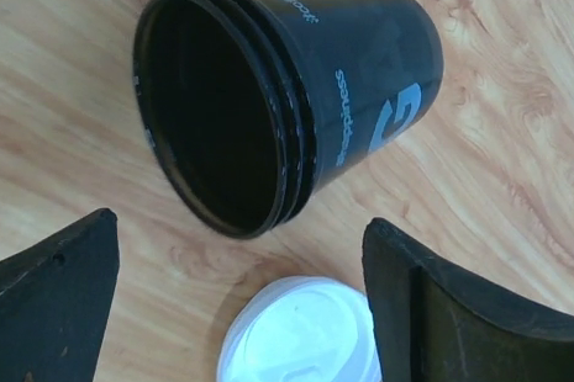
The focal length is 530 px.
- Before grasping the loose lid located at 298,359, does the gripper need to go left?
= no
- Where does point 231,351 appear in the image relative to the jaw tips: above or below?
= below
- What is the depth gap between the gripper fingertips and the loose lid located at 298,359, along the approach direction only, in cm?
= 1.6
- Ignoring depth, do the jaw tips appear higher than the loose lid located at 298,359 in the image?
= yes
